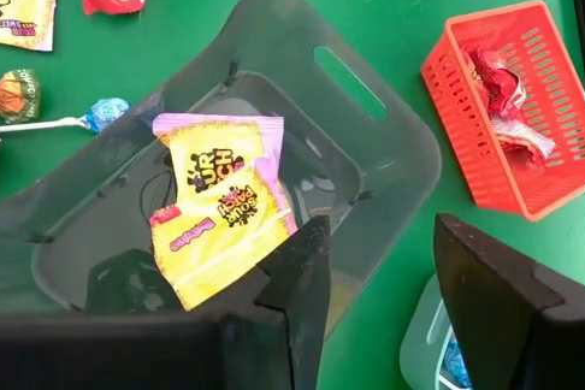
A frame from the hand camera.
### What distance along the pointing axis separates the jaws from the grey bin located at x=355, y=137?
About 6.1 in along the axis.

